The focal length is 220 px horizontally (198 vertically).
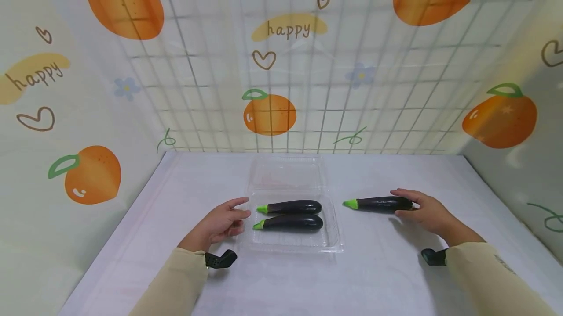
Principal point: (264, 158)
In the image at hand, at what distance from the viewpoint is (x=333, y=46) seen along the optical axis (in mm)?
486

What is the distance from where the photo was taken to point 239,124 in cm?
68.3

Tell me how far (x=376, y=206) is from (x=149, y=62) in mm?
712

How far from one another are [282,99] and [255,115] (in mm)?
99

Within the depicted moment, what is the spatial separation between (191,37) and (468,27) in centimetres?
58.2

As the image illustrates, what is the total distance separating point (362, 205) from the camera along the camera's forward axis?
1.827 feet

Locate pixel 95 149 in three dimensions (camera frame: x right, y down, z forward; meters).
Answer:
(-0.396, -0.024, 0.510)

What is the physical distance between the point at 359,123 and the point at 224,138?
42.8 centimetres

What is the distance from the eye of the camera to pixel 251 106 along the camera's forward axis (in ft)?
2.050

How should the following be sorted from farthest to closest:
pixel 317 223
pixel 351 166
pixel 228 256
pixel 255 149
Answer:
pixel 255 149
pixel 351 166
pixel 317 223
pixel 228 256

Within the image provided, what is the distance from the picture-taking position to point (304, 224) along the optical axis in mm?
527

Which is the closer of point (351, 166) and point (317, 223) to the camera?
point (317, 223)

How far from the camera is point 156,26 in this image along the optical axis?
48.8 centimetres

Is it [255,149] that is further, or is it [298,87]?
[255,149]

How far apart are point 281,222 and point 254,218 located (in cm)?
7.1

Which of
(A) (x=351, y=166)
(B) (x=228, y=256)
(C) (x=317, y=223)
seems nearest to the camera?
(B) (x=228, y=256)

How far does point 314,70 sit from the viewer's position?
0.532m

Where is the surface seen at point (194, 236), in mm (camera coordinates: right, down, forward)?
(-137, 169, 423)

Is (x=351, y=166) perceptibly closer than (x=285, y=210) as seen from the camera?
No

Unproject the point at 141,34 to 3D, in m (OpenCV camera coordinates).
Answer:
(-0.288, -0.324, 0.510)

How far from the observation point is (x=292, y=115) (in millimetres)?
641

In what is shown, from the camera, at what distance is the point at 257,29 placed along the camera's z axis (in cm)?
46.9

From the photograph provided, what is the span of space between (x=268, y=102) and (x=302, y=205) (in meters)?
0.323
